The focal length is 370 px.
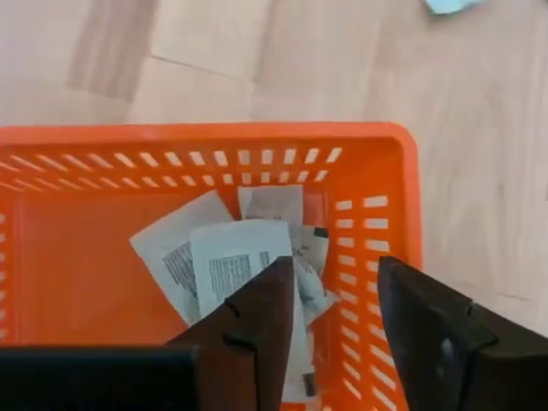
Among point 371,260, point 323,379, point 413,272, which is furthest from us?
point 323,379

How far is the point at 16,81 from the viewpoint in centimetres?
15.3

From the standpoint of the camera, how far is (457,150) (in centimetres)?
15.9

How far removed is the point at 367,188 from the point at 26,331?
0.14 metres

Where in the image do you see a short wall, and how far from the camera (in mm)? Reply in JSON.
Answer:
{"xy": [409, 247], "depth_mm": 97}

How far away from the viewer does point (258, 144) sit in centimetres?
9.8

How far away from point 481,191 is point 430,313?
11.1 cm

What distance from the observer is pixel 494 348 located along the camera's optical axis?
0.06 meters

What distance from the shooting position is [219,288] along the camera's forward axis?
12.8 cm

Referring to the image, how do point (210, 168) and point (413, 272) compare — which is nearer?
point (413, 272)

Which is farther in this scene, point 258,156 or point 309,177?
point 309,177

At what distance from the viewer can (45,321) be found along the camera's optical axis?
0.15 metres

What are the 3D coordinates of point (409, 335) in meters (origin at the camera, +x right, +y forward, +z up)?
(0.030, 0.080, -0.029)

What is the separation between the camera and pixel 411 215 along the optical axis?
97mm

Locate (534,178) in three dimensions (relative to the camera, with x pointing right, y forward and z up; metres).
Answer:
(0.119, 0.160, 0.012)

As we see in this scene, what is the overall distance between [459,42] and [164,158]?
0.14 metres

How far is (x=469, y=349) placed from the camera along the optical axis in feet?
0.19

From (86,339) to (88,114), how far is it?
0.291 feet
